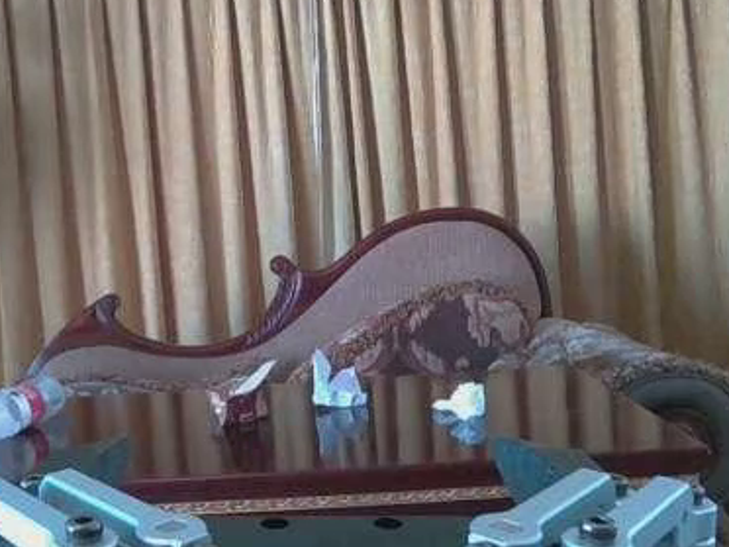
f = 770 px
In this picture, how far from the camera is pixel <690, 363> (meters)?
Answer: 1.60 meters
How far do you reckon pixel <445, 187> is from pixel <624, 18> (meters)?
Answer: 0.91 meters
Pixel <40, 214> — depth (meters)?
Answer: 2.89 meters
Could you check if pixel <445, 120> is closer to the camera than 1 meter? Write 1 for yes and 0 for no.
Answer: 0
